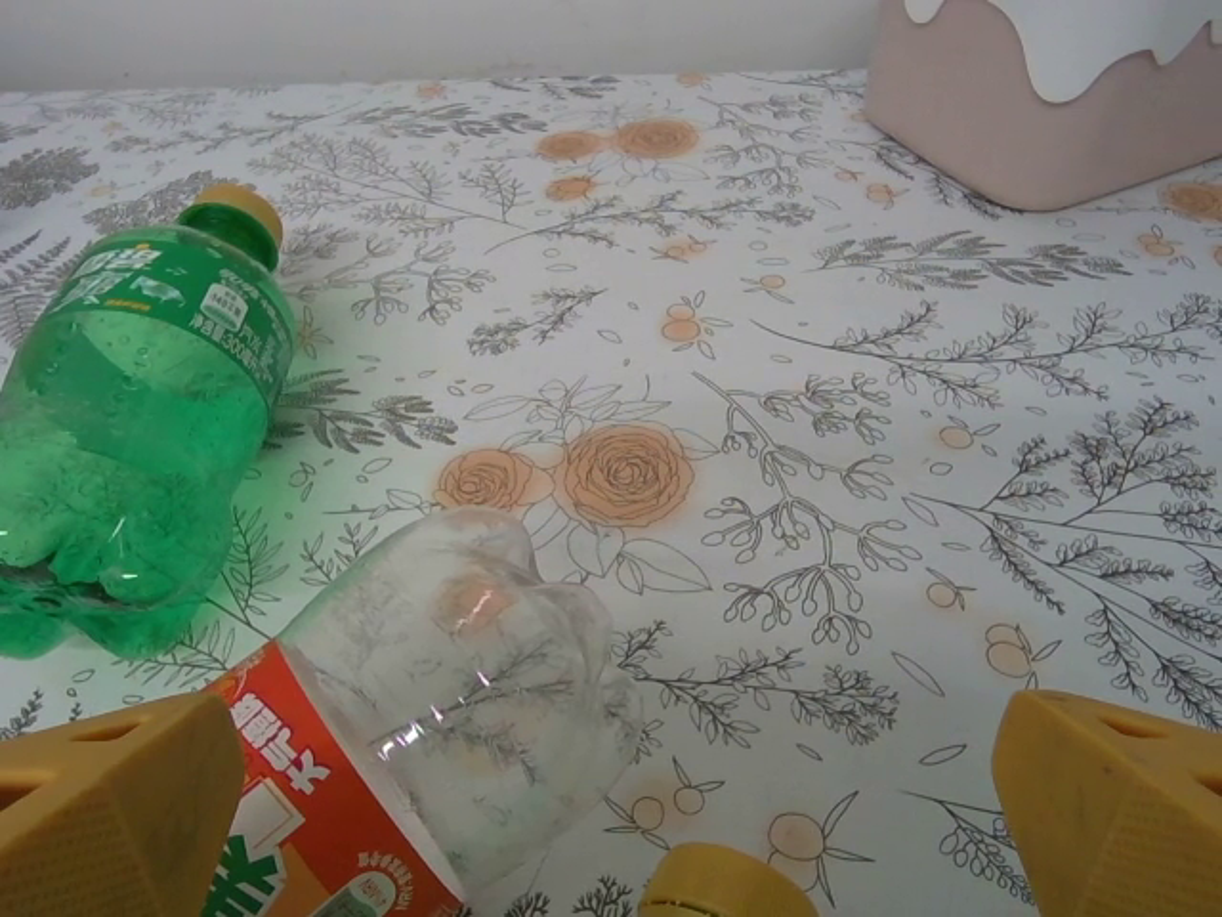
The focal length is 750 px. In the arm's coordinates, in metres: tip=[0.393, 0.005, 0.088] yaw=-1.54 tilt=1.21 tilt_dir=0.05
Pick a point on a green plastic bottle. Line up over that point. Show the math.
Green plastic bottle: at (142, 386)
Spot straight below the gripper: (644, 884)
Offset right in the picture ≈ -0.113 m
Offset up in the picture ≈ 0.096 m
Picture right, in the arm's axes = (cos(yaw), sin(yaw)) = (cos(-1.54), sin(-1.54)) = (0.031, -1.000)
Picture up, in the arm's axes = (-sin(yaw), cos(yaw)) = (1.000, 0.031)
Move = offset right · picture right + offset up · picture up = -0.113 · (0.031, -1.000) + 0.096 · (1.000, 0.031) = (0.092, 0.116) m
Goal = tip + move = (0.393, 0.005) + (0.092, 0.116) = (0.485, 0.121) m
Distance to move = √(0.092² + 0.116²) = 0.148 m
Lined up before the move (within 0.02 m)? 0.148 ≥ 0.02, so no
